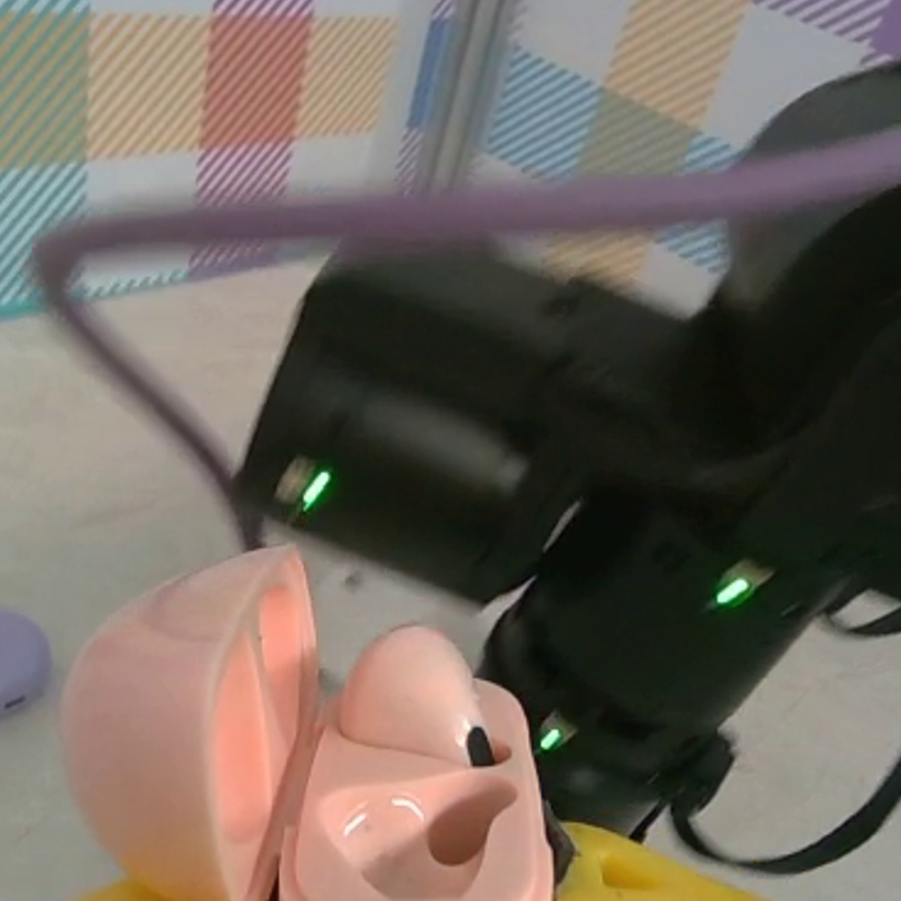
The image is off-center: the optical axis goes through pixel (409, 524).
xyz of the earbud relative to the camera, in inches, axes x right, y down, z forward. [0.0, 0.6, 3.3]
